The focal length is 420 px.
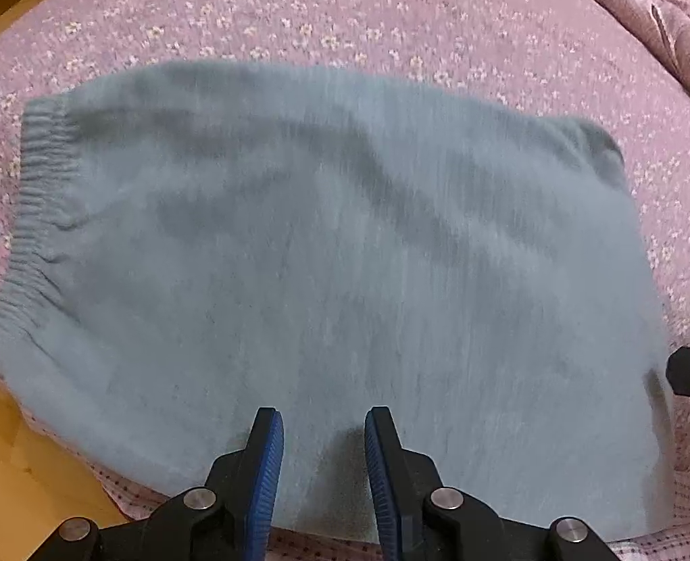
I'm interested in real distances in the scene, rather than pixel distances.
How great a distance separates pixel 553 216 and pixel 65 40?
0.29 m

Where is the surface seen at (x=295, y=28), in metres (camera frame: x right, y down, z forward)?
(-0.028, -0.153, 0.218)

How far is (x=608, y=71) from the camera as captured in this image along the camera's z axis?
33.5cm

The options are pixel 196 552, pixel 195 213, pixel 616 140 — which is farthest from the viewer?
pixel 616 140

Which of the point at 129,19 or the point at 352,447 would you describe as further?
the point at 129,19

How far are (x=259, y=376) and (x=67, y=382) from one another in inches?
2.55

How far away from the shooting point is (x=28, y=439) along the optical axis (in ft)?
1.45

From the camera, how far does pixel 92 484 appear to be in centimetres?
44.5

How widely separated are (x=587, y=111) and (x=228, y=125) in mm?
264

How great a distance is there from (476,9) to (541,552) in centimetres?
39.6

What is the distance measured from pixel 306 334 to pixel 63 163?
12.1cm

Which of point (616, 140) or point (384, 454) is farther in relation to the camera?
point (616, 140)

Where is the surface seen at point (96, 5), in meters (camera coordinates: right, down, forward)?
(-0.172, -0.201, 0.210)

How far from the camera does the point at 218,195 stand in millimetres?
138

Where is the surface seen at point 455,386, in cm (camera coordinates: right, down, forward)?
(3.5, 3.3, 12.6)

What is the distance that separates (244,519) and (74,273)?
10.8 cm

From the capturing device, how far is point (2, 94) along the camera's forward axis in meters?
0.16

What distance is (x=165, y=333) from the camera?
0.401 ft

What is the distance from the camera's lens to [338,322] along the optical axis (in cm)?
12.8

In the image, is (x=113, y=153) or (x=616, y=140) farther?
(x=616, y=140)

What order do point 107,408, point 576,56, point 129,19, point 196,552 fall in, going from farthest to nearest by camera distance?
point 576,56 → point 129,19 → point 107,408 → point 196,552

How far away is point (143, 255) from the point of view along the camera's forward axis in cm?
13.0

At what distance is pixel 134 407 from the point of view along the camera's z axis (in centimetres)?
11.3
